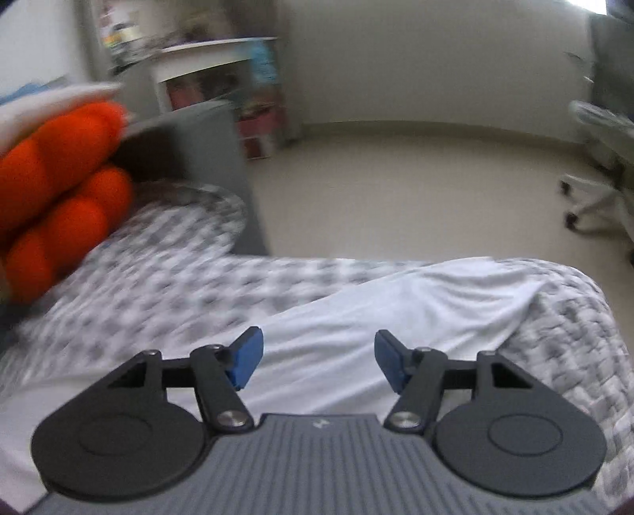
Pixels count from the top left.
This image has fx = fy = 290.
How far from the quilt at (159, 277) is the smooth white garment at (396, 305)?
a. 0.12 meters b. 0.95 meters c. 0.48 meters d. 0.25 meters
d
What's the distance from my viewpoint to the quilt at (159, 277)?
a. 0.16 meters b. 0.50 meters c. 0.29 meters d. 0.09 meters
c
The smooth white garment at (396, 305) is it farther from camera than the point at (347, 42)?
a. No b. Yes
a
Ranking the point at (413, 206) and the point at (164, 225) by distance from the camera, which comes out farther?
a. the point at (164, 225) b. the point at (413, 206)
b
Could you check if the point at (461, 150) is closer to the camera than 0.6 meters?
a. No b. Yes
a
